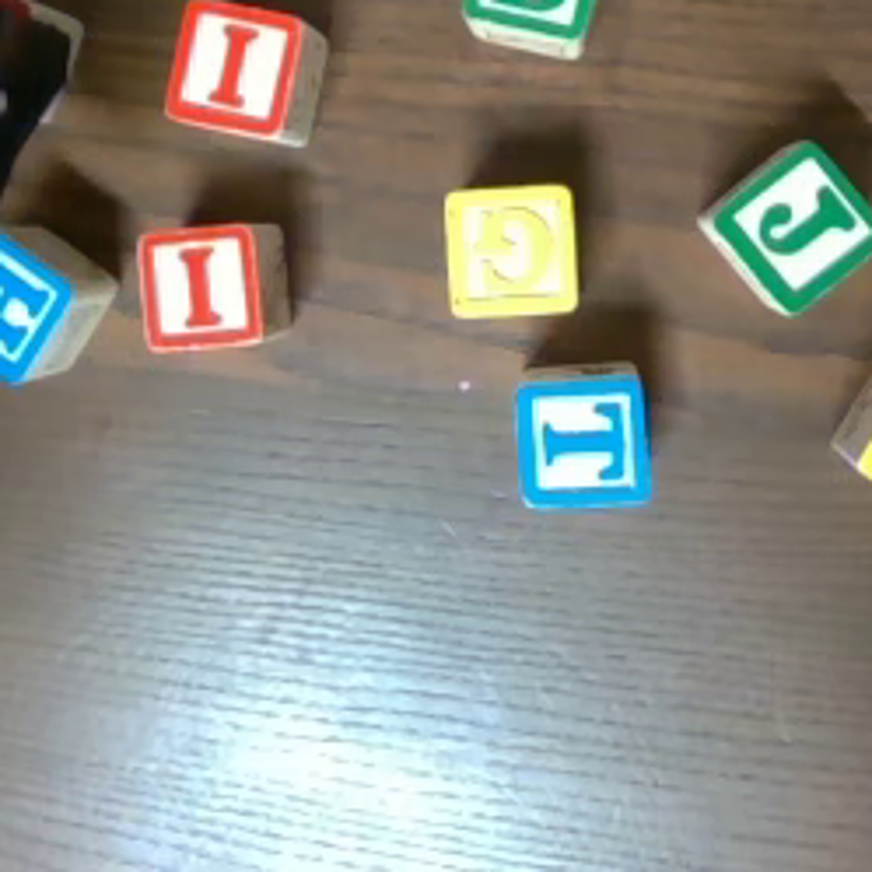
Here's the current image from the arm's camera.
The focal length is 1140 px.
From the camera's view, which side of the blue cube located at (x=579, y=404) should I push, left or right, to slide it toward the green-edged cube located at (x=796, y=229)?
Left
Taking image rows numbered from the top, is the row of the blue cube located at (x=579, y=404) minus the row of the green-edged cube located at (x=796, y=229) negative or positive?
Positive
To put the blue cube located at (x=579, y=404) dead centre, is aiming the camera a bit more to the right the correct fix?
Yes
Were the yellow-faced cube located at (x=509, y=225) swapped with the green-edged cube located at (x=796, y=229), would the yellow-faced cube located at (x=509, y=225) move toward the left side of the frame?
No
